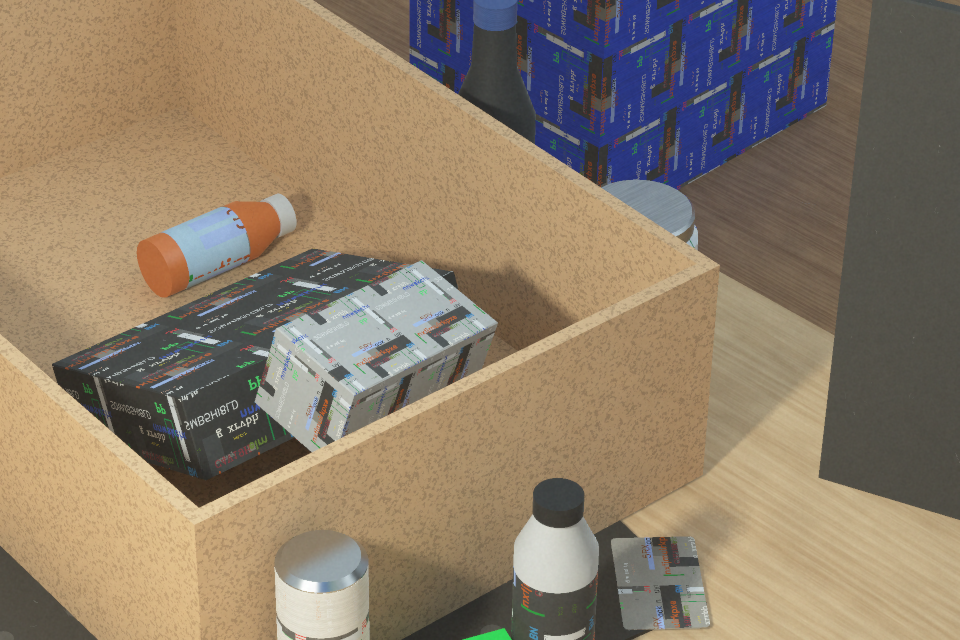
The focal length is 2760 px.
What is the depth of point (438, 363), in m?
1.691
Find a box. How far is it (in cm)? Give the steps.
Pixel: (372, 355)
Edge pixels: (260, 406), (472, 302)
Size in pixels = √((472 − 260)² + (406 − 302)²) = 236 px
Physical size ≈ 14.8 cm
Depth = focal length × physical size ÷ size in pixels = 2760 × 14.8 ÷ 236 = 173.1 cm
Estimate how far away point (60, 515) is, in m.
1.666
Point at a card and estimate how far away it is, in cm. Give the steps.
Pixel: (659, 583)
Edge pixels: (618, 589), (700, 577)
Size in pixels = √((700 − 618)² + (589 − 577)²) = 83 px
Physical size ≈ 5.4 cm
Depth = focal length × physical size ÷ size in pixels = 2760 × 5.4 ÷ 83 = 179.6 cm
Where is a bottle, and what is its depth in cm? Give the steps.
Pixel: (212, 243)
Edge pixels: (142, 273), (293, 209)
Size in pixels = √((293 − 142)² + (273 − 209)²) = 164 px
Physical size ≈ 12.1 cm
Depth = focal length × physical size ÷ size in pixels = 2760 × 12.1 ÷ 164 = 203.6 cm
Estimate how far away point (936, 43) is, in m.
1.409
